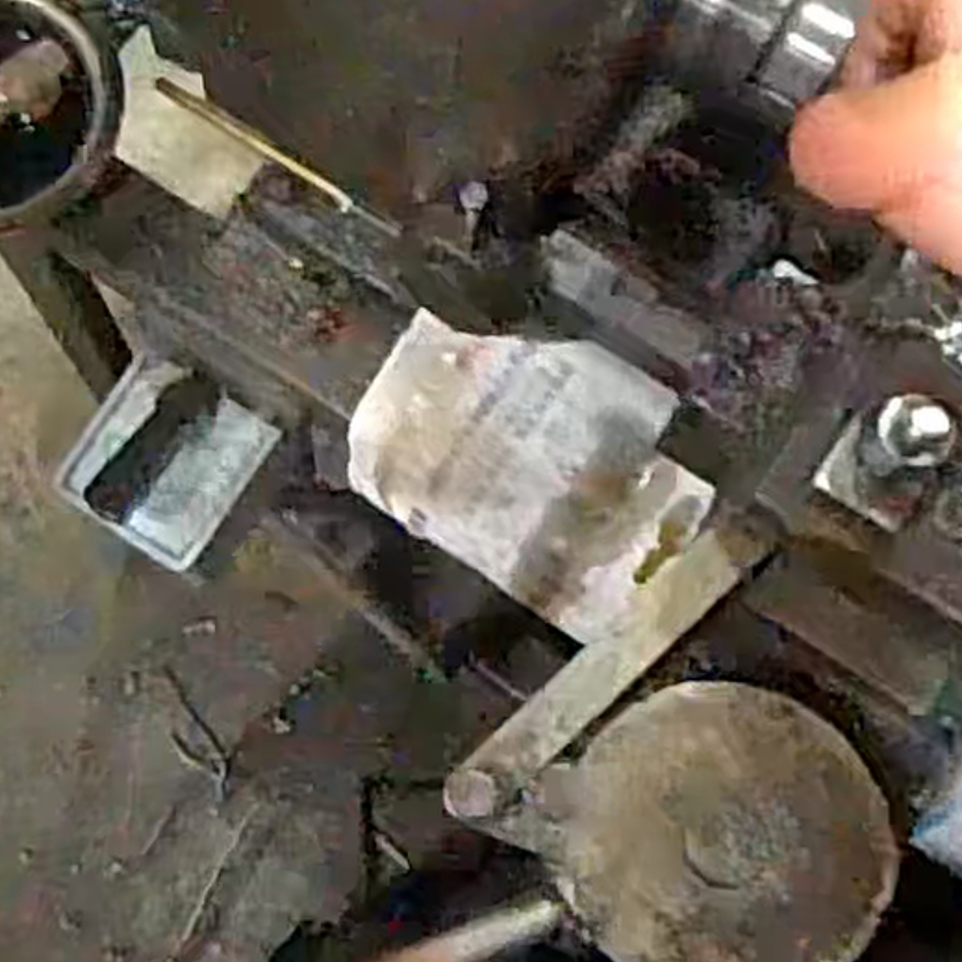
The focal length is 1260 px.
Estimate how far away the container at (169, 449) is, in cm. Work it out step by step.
Edge pixels: (217, 384), (116, 536)
Actual span: about 9.4 cm
Apparent span = sqrt((217 - 116)^2 + (536 - 384)^2) = 182 px
Distance from the camera = focal length * actual span / apparent span = 1260 * 9.4 / 182 = 65.1 cm
